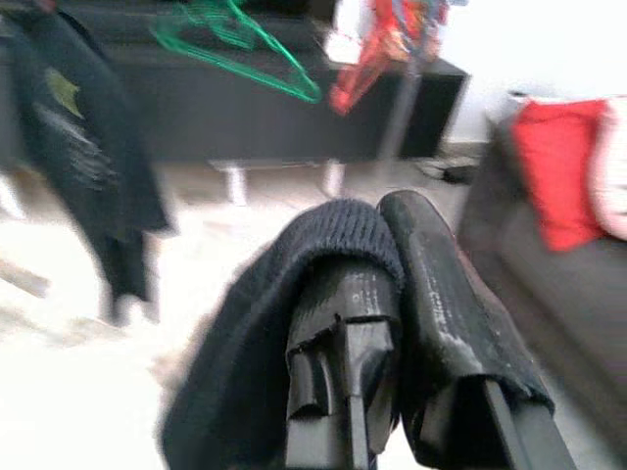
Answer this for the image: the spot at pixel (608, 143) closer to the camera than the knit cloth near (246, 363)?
no

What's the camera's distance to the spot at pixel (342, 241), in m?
about 0.062m

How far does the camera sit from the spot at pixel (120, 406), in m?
about 0.876m

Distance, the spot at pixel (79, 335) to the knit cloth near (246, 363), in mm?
about 1108mm

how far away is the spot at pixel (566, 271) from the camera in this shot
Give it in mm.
about 899mm

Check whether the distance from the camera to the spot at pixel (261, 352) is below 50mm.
no

